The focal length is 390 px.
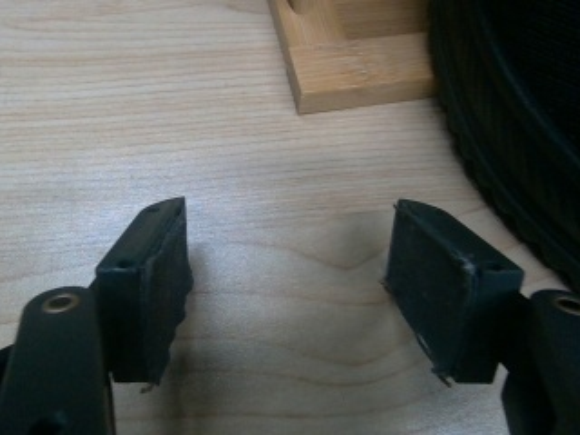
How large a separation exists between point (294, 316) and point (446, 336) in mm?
40

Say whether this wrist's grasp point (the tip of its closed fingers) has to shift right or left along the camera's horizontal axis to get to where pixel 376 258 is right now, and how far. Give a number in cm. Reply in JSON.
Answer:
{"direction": "right", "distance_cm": 2.5}

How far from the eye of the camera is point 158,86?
13.2 cm

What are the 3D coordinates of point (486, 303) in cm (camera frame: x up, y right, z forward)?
(-1.4, 3.3, 6.9)

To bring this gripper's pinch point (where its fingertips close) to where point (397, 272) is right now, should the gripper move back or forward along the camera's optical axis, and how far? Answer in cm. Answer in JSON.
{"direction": "back", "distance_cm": 2.2}

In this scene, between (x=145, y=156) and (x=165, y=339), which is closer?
(x=165, y=339)

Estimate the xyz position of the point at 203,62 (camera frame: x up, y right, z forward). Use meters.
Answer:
(0.055, -0.031, 0.138)

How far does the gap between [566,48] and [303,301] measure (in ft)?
0.278

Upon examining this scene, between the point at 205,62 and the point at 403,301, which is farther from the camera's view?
the point at 205,62

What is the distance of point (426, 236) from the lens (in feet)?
0.263

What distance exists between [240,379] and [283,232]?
0.135 feet

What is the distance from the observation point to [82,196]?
0.369 ft

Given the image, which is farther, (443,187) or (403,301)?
(443,187)

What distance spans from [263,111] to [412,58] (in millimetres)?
52

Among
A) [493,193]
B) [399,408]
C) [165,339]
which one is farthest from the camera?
[493,193]

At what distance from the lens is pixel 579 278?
4.06 inches

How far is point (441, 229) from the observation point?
8.0cm

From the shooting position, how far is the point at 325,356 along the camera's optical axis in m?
0.100

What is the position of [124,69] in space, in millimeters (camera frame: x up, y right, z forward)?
(52, -59, 134)

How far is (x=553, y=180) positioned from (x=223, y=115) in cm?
9.4

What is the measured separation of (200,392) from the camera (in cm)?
9.4

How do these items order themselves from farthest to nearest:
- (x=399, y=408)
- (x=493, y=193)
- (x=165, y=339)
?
(x=493, y=193), (x=399, y=408), (x=165, y=339)

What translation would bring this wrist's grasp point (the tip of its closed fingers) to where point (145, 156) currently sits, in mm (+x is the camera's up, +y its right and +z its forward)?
(27, -44, 6)

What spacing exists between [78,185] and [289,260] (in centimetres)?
6.7

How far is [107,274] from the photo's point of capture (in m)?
0.063

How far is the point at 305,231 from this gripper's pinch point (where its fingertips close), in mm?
6

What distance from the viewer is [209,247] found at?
11.0 cm
